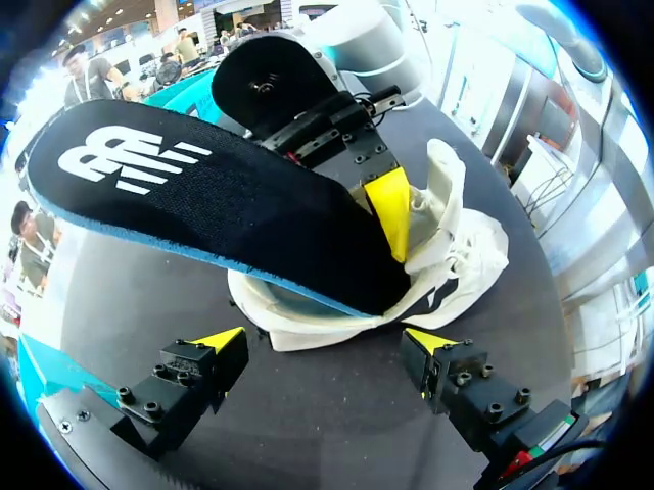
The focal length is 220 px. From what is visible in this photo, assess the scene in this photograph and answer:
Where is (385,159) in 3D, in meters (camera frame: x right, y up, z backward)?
(0.031, 0.047, -0.102)

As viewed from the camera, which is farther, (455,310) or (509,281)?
(509,281)

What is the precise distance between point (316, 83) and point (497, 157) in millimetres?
2117

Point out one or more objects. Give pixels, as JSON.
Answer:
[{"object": "insole", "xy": [204, 194]}]

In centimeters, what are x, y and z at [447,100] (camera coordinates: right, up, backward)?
(170.2, 209.4, -212.6)

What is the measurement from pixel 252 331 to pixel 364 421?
140 millimetres

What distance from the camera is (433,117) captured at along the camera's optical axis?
17.57 inches

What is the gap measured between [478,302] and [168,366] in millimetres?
283

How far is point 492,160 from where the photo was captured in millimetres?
1442

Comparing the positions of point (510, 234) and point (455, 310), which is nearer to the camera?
point (455, 310)

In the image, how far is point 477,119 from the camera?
191.4 cm

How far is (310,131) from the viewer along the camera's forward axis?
0.125m

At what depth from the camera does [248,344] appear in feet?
0.623

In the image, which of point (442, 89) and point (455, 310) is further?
point (442, 89)

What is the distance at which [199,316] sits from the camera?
0.665 ft

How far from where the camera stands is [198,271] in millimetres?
231

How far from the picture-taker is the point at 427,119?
17.07 inches

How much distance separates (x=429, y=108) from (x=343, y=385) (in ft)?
2.255
